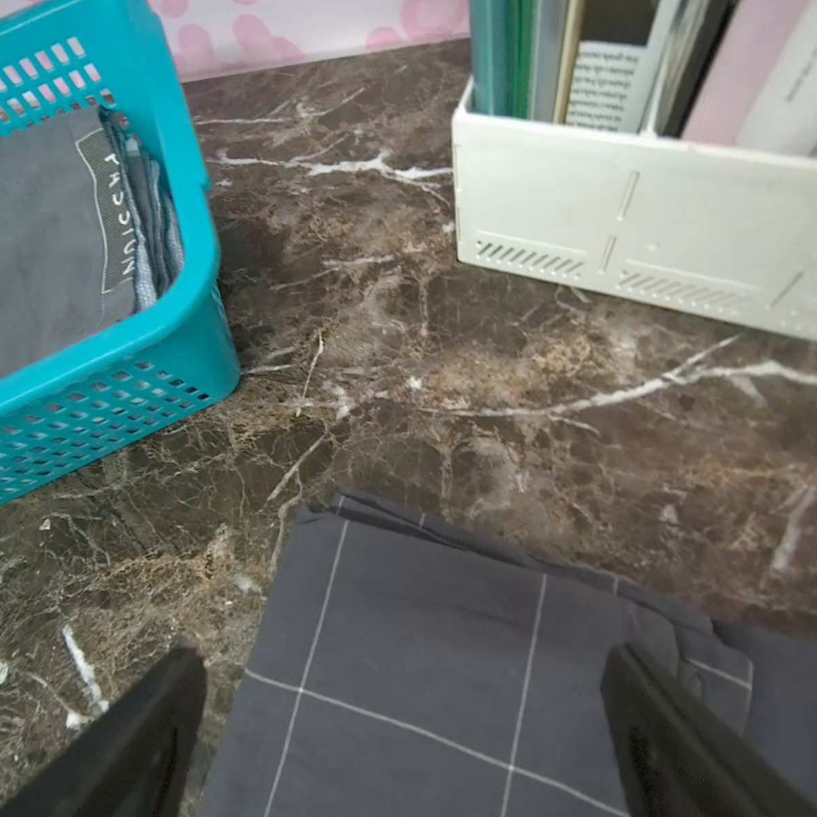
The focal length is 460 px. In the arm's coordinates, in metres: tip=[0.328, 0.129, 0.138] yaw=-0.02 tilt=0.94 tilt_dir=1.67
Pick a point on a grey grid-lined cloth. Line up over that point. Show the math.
Grey grid-lined cloth: pixel (418, 703)
Where the gripper would land: (446, 668)
Offset right in the picture ≈ -0.013 m
Offset up in the picture ≈ -0.013 m
Picture right, in the arm's axes = (cos(yaw), sin(yaw)) = (cos(-0.02), sin(-0.02)) = (1.000, -0.020)
Picture up, in the arm's axes = (-sin(yaw), cos(yaw)) = (0.020, 1.000)
Move = offset right × picture right + offset up × picture up = -0.013 × (1.000, -0.020) + (-0.013) × (0.020, 1.000) = (-0.013, -0.013) m
Goal = tip + move = (0.328, 0.129) + (-0.013, -0.013) = (0.315, 0.116) m
Distance to move = √((-0.013)² + (-0.013)²) = 0.018 m
Already lined up (within 0.02 m)? 0.018 < 0.02, so yes
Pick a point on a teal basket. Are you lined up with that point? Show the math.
Teal basket: pixel (67, 55)
Where the gripper would land: (446, 668)
Offset right in the picture ≈ -0.214 m
Offset up in the picture ≈ 0.315 m
Picture right, in the arm's axes = (cos(yaw), sin(yaw)) = (cos(-0.02), sin(-0.02)) = (1.000, -0.020)
Picture up, in the arm's axes = (-sin(yaw), cos(yaw)) = (0.020, 1.000)
Move = offset right × picture right + offset up × picture up = -0.214 × (1.000, -0.020) + 0.315 × (0.020, 1.000) = (-0.208, 0.319) m
Goal = tip + move = (0.328, 0.129) + (-0.208, 0.319) = (0.120, 0.448) m
Distance to move = √((-0.208)² + 0.319²) = 0.381 m
Lined up (within 0.02 m)? 0.381 ≥ 0.02, so no
